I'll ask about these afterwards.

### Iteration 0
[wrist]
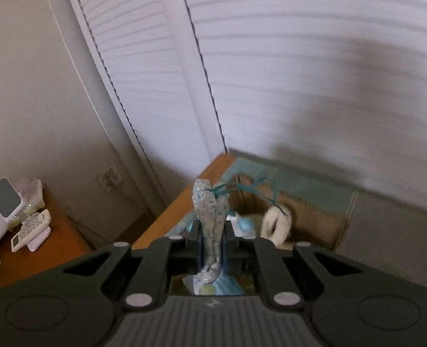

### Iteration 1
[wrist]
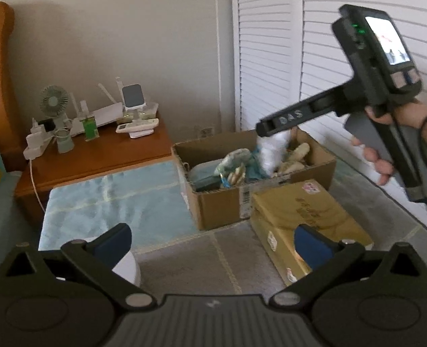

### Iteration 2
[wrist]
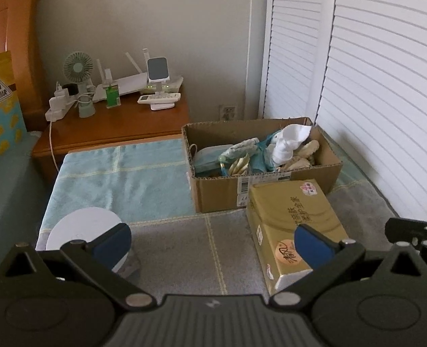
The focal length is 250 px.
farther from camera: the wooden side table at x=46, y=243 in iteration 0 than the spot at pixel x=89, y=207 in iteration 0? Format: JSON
{"estimate": false}

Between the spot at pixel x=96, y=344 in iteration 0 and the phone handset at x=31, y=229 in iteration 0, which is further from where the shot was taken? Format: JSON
{"estimate": "phone handset at x=31, y=229 in iteration 0"}

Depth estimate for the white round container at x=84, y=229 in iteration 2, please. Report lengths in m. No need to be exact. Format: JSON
{"estimate_m": 0.24}

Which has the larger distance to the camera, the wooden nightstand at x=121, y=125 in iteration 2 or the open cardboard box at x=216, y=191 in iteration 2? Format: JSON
{"estimate": "wooden nightstand"}

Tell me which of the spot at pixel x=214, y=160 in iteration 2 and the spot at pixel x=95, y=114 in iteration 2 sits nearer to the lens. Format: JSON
{"estimate": "spot at pixel x=214, y=160 in iteration 2"}

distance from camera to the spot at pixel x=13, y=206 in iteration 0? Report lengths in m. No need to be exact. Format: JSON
{"estimate_m": 0.41}

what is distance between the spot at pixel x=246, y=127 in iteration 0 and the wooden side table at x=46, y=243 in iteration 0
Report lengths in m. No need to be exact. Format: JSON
{"estimate_m": 0.47}

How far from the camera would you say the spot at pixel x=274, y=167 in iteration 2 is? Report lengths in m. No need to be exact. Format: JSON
{"estimate_m": 0.37}

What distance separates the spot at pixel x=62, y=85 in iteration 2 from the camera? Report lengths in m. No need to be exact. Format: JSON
{"estimate_m": 0.82}

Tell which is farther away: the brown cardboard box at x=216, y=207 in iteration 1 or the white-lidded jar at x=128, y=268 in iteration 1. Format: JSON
{"estimate": "brown cardboard box"}

